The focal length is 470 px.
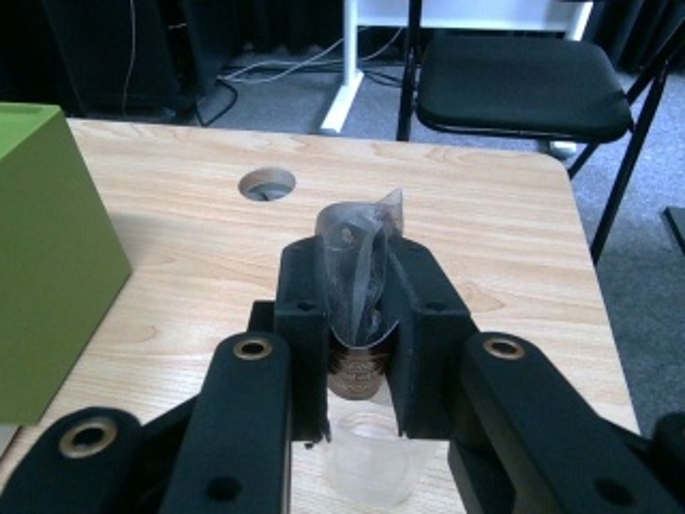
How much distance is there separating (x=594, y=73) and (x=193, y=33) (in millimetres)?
1188

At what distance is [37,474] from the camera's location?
0.161 ft

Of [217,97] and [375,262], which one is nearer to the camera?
[375,262]

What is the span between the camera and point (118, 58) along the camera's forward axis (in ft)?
4.570

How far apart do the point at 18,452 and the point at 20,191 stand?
0.450 ft

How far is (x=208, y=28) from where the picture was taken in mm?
1623

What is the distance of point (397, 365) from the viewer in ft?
0.286

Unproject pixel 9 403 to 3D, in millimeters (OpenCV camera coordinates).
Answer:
(-168, 74, 221)

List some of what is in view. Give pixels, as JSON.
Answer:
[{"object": "small clear cup", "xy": [369, 455]}]

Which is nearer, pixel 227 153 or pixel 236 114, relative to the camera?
pixel 227 153

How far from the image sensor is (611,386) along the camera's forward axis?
0.874 feet

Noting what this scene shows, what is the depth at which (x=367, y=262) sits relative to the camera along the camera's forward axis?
0.320 ft

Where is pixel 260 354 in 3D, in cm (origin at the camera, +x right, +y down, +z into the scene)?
(-1.3, 1.5, 7.0)

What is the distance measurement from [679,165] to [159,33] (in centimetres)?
163.2

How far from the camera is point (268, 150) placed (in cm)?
43.9

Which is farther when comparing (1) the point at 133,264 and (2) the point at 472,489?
(1) the point at 133,264

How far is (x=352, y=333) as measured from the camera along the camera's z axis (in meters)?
0.091

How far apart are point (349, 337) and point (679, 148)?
1815 millimetres
